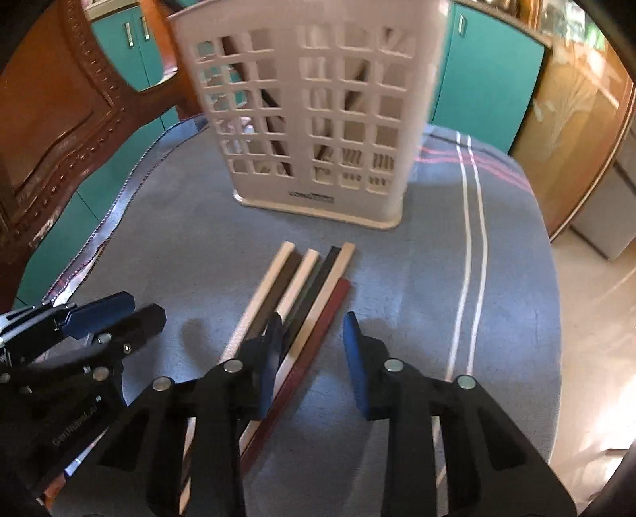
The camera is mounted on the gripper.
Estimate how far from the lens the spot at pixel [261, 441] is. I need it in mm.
Close to 97 millimeters.
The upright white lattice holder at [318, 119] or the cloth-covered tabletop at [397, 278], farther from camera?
It's the cloth-covered tabletop.
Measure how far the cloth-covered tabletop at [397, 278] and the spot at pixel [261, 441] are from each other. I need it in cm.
About 12.2 centimeters, straight-line.
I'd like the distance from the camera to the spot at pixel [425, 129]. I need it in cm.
Maybe 21.6 centimeters.
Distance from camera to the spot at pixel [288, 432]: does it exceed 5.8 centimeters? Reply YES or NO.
YES
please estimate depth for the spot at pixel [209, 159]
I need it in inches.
The camera is 8.4 inches from the spot at pixel [209, 159].
